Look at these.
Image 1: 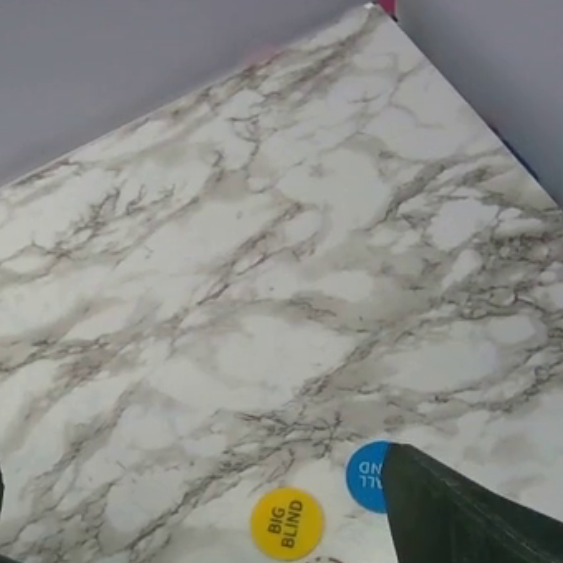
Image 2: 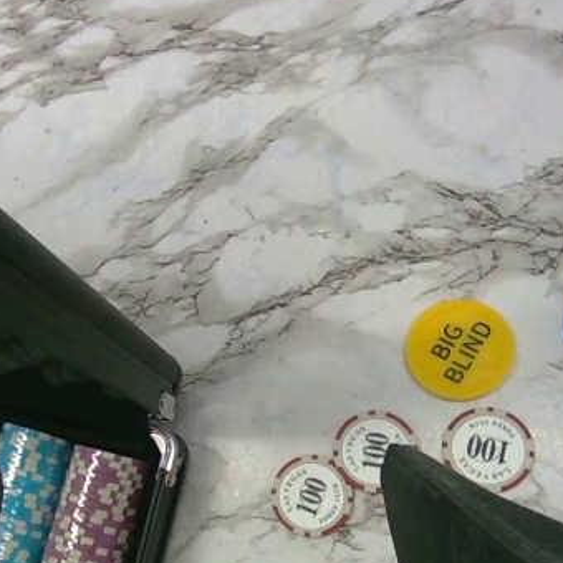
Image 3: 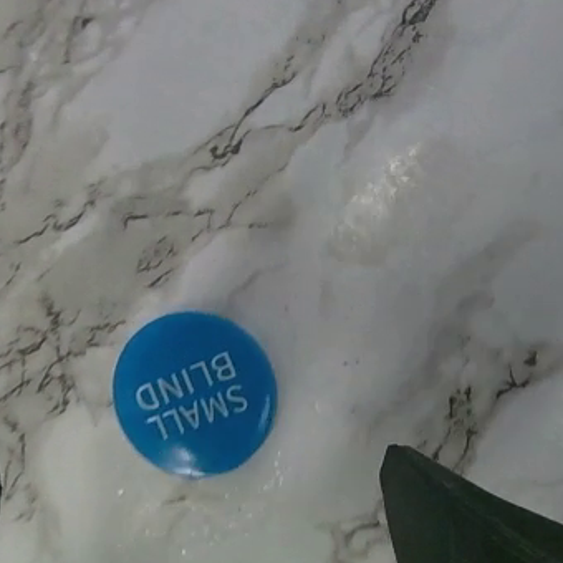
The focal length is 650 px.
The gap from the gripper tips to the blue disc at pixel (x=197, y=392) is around 4.5 centimeters.
